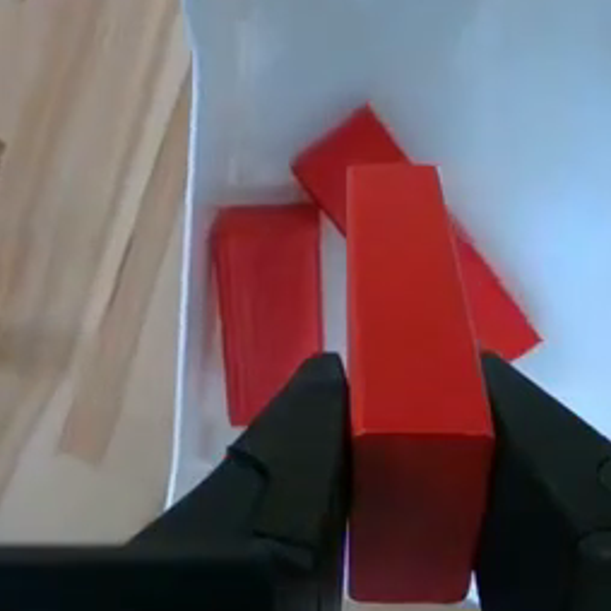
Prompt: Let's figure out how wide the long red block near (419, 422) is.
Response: 1.5 centimetres

